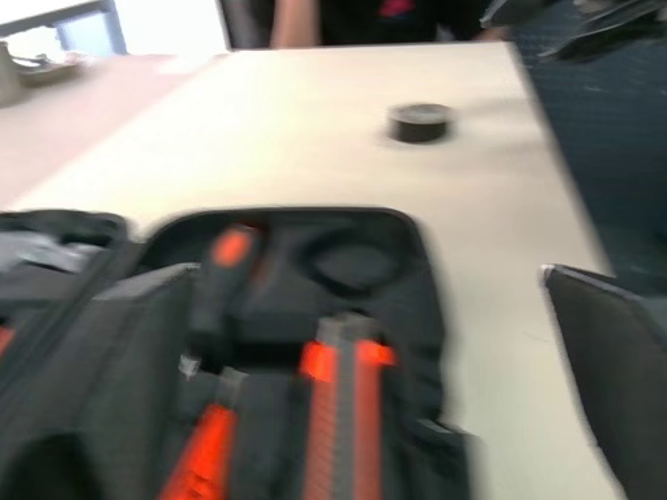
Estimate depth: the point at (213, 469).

Around 0.150 m.

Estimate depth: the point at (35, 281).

Around 0.234 m.

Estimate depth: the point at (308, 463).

Around 0.152 m.

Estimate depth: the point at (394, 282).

Around 0.229 m.

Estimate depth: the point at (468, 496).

Around 0.136 m.

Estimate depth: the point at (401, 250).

Around 0.248 m.

